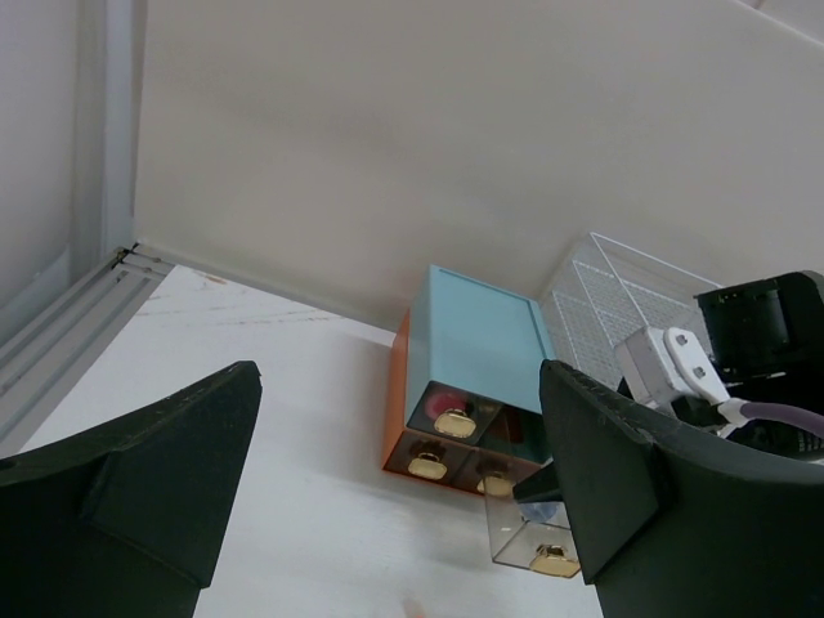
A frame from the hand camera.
If someone wants to set a spoon beside the pink-purple tube on the side opposite the gripper, which side, right or left, in the camera's view should they use?

Right

Looking at this photo directly, which side of the picture is the pink-purple tube on, right or left?

Right

